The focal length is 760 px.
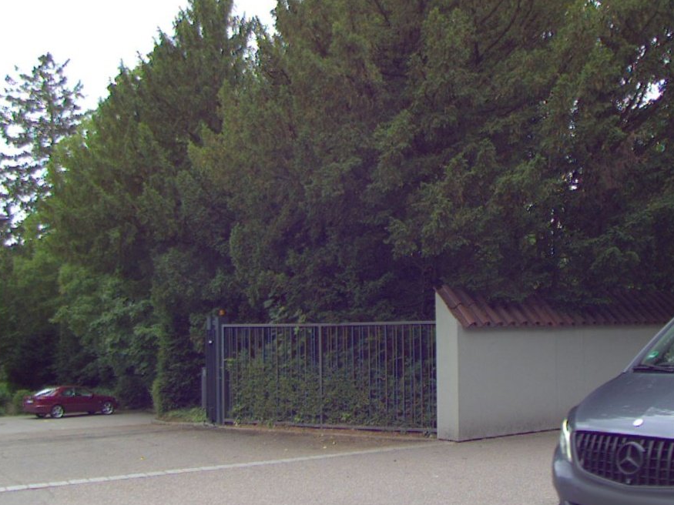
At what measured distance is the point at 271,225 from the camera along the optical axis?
40.7 feet

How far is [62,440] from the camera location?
33.1 feet

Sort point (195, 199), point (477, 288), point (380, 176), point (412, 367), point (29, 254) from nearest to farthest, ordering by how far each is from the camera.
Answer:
point (380, 176) < point (477, 288) < point (412, 367) < point (195, 199) < point (29, 254)

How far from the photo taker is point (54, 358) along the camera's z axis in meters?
56.5

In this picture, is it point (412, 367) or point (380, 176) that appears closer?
point (380, 176)

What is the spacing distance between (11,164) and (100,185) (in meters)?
49.9

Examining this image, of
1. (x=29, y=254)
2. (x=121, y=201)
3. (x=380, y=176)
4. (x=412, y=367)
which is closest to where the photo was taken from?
(x=380, y=176)

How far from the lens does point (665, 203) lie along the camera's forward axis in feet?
35.6

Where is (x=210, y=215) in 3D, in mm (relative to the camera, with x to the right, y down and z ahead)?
(-2427, -655, 14556)

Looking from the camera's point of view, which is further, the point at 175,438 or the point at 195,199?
the point at 195,199

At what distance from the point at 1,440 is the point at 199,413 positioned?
12.0ft

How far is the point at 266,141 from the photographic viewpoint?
10.7 metres

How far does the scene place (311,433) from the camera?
10310 mm

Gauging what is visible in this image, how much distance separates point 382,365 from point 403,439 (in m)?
1.88

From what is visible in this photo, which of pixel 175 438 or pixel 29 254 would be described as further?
pixel 29 254

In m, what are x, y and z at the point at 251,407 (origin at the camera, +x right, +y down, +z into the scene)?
(-1.41, 2.44, 12.26)

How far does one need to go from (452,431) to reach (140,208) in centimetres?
801

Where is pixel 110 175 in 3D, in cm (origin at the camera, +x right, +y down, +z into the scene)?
(-433, -140, 1455)

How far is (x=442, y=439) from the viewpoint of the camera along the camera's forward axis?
30.1 ft

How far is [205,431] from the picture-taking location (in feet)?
34.9

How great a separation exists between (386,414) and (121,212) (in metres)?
7.33

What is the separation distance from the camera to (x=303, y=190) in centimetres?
1025

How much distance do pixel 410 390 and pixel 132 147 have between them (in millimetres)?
8104
